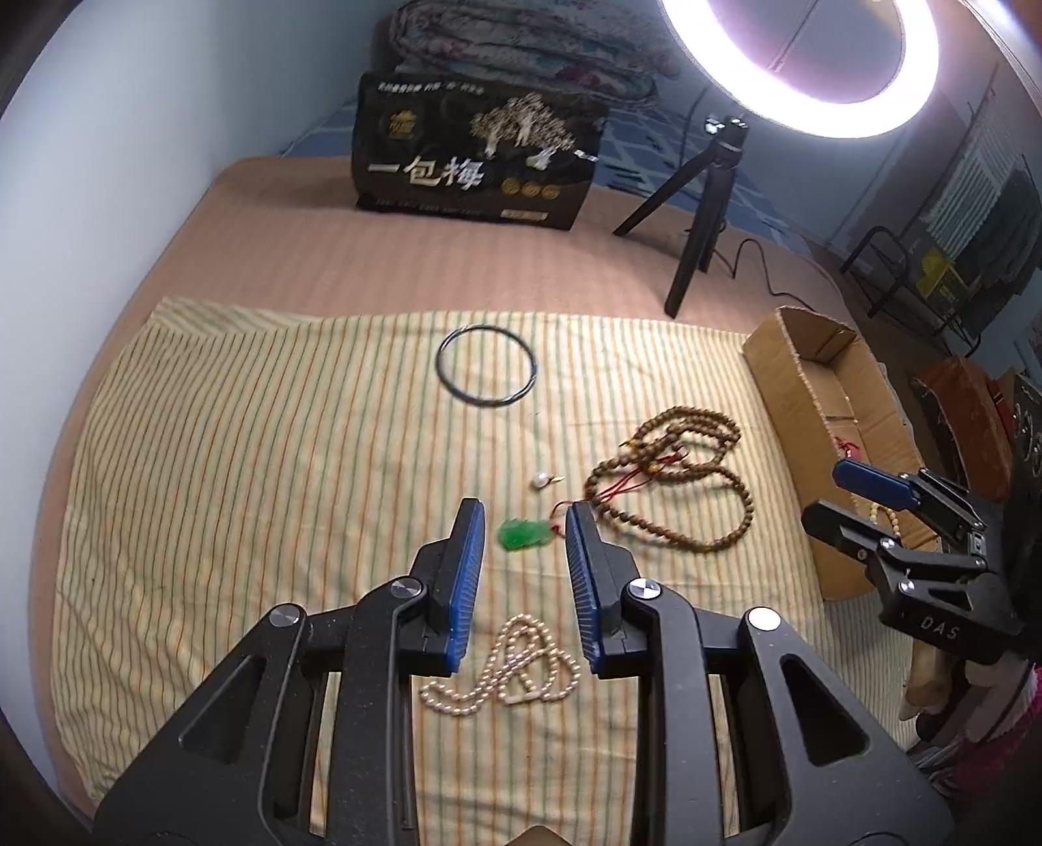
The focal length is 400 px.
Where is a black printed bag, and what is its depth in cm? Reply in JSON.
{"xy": [475, 151], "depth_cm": 31.9}
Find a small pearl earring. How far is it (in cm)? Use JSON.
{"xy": [542, 479], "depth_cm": 23.7}
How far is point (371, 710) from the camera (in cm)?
4.3
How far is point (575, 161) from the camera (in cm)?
33.0
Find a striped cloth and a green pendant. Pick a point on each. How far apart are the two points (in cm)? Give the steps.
Striped cloth: at (228, 456), depth: about 19.8 cm
Green pendant: at (521, 535), depth: about 21.9 cm
Gap across the image: about 18.6 cm
Depth gap = 21.9 - 19.8 = 2.1 cm
Straight-line distance = sqrt(gap across the image^2 + depth gap^2) = sqrt(18.6^2 + 2.1^2) = 18.7 cm
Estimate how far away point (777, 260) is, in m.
0.505
